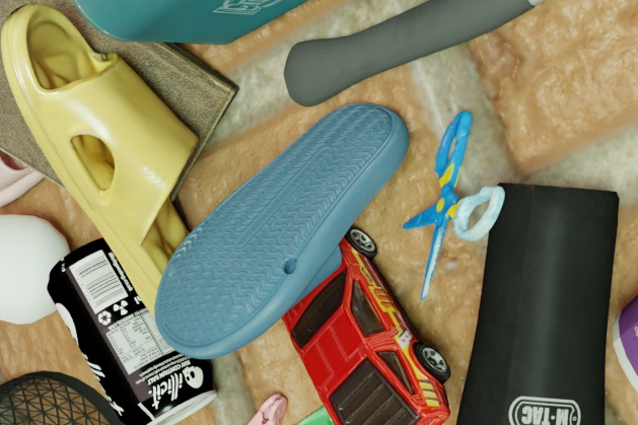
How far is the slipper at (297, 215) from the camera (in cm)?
61.0
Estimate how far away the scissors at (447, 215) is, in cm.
58.3
